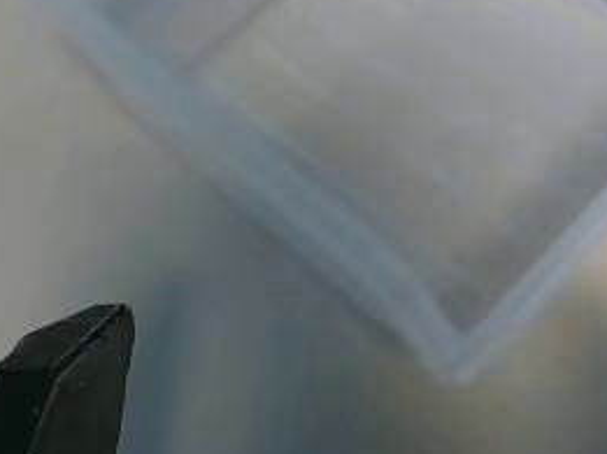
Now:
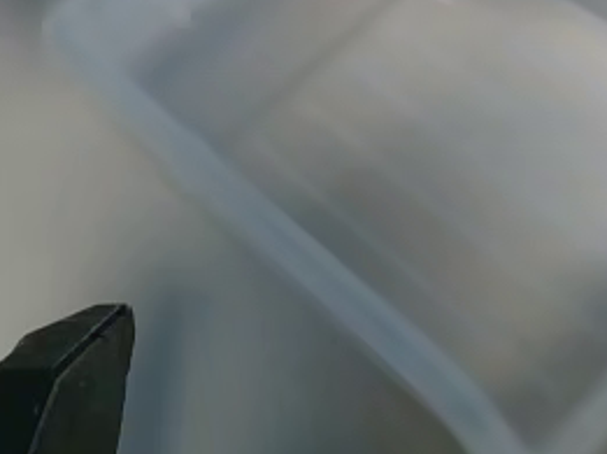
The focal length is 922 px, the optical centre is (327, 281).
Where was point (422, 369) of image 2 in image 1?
[368, 278]
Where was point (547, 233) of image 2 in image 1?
[480, 154]
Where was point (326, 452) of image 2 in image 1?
[283, 356]
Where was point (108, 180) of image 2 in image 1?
[72, 117]
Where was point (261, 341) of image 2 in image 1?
[221, 259]
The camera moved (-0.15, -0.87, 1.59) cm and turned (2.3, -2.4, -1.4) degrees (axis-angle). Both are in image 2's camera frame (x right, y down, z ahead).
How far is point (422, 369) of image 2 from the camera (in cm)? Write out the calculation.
Match in image 1: (368, 278)
Lens distortion: small
Corrected for the turn = (368, 278) rotated by (-2.3, 2.4, 1.4) degrees = (406, 317)
Parallax in y = 317 - 369 = -52 px
Pixels from centre = 317 - 281 = 36 px
Depth = (focal length * move down - pixels from centre * move ahead) / parallax = (922 * (-0.87) - 36 * 1.59) / (-52) = (-802.14 - 57.24) / (-52) = -859.38 / (-52) = 16.5 cm
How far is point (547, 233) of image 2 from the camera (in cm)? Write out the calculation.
Match in image 1: (480, 154)
Lens distortion: small
Corrected for the turn = (480, 154) rotated by (-2.3, 2.4, 1.4) degrees = (522, 195)
Parallax in y = 195 - 233 = -38 px
Pixels from centre = 195 - 281 = -86 px
Depth = (focal length * move down - pixels from centre * move ahead) / parallax = (922 * (-0.87) - (-86) * 1.59) / (-38) = (-802.14 - (-136.74)) / (-38) = -665.4 / (-38) = 17.5 cm
